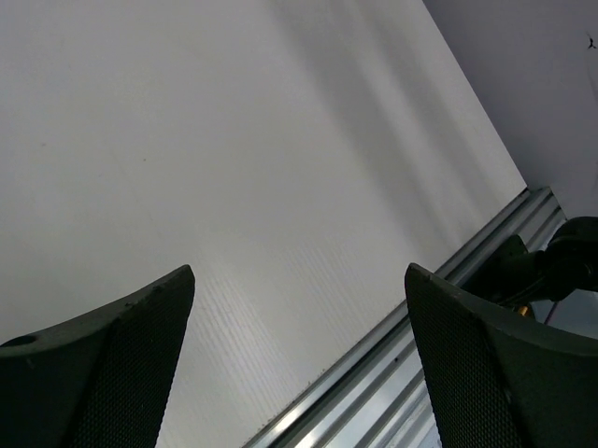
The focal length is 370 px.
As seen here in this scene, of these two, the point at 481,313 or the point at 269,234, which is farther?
the point at 269,234

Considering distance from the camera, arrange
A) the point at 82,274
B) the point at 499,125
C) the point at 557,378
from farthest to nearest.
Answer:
1. the point at 499,125
2. the point at 82,274
3. the point at 557,378

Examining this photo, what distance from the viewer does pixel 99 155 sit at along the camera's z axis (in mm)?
281

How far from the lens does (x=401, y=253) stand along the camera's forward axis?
424 millimetres

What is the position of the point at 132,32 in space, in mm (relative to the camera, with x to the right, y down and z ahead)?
(-155, -170, 328)

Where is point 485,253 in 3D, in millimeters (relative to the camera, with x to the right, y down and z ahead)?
(258, 47, 510)

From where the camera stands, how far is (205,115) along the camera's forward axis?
342mm

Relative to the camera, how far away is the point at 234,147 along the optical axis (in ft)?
1.14

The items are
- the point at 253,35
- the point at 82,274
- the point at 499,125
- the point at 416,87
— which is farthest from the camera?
the point at 499,125

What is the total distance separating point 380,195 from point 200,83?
0.23 meters

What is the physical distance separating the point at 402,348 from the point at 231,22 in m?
0.40

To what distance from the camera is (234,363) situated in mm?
286

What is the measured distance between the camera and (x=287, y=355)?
0.31 metres

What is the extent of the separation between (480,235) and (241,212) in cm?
37.2

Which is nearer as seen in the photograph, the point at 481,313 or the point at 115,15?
the point at 481,313

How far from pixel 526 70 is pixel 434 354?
0.71 meters

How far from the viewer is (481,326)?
84mm

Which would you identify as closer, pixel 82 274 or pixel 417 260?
pixel 82 274

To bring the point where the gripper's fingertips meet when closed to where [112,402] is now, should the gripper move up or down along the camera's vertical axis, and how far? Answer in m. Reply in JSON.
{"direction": "down", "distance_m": 0.026}

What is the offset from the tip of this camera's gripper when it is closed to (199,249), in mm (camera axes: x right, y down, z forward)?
(-84, 7, 150)

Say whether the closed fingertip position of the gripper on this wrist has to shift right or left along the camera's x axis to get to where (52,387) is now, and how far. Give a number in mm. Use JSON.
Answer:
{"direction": "left", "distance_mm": 43}

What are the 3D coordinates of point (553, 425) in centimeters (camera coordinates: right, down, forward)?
(4.4, 3.7, 6.3)

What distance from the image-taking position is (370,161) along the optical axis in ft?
1.46

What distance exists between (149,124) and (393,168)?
0.29 m

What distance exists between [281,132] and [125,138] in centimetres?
15.4

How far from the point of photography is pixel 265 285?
0.32 m

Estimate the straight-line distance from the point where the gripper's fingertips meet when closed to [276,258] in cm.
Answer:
18.8
